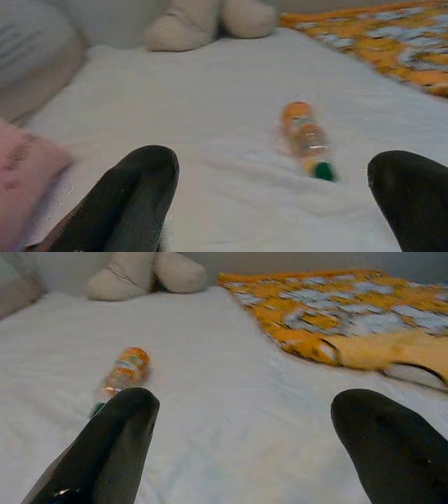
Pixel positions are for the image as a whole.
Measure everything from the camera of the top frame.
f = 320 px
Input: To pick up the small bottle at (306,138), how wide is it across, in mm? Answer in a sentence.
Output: To fit around the small bottle at (306,138), the fingers should spread 63mm.
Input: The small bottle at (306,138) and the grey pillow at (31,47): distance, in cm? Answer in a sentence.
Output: Measured in 3D, the distance from the small bottle at (306,138) to the grey pillow at (31,47) is 71.7cm.
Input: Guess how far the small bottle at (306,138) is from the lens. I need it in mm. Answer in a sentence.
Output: The camera is separated from the small bottle at (306,138) by 496mm.
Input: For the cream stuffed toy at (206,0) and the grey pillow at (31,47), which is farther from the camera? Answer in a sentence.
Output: Of the cream stuffed toy at (206,0) and the grey pillow at (31,47), the one farther from the camera is the cream stuffed toy.
